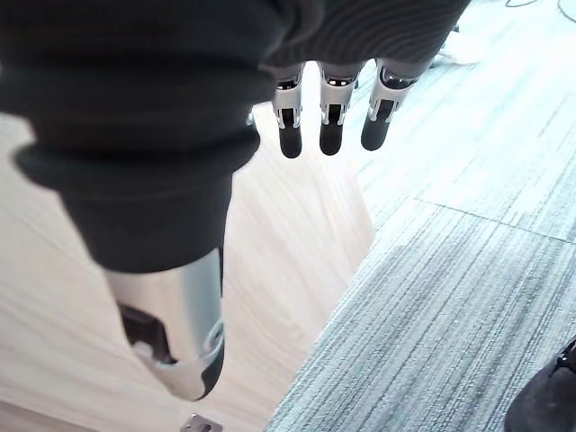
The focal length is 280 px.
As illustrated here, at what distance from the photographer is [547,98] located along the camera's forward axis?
0.667m

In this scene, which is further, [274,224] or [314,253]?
[314,253]

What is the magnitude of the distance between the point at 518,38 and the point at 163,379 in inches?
50.26

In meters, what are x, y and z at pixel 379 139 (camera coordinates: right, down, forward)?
(0.062, -0.054, 0.168)

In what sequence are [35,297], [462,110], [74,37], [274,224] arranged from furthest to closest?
[462,110]
[274,224]
[35,297]
[74,37]

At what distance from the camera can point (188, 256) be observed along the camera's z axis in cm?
6.1

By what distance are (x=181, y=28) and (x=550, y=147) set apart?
0.780 m

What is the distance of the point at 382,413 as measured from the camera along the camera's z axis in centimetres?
37.5

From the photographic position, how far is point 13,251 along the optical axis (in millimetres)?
166

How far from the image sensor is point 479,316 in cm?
40.7

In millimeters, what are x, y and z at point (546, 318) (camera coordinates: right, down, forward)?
(364, 116, 378)

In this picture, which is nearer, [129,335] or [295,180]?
[129,335]

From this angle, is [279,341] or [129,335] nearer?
[129,335]

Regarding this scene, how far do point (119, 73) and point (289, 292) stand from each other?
1.261ft

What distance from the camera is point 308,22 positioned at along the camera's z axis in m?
0.061

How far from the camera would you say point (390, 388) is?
1.270ft

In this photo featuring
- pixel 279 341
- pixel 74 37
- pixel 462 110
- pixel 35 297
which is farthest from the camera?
pixel 462 110

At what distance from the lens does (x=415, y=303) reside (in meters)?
0.446

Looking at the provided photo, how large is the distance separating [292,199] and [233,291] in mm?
132

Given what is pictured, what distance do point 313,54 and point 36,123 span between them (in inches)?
2.61

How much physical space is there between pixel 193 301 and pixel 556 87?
1.011 m

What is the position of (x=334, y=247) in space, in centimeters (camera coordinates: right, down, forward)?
(9.5, 2.5, 45.3)

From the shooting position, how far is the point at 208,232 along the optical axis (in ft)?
0.213
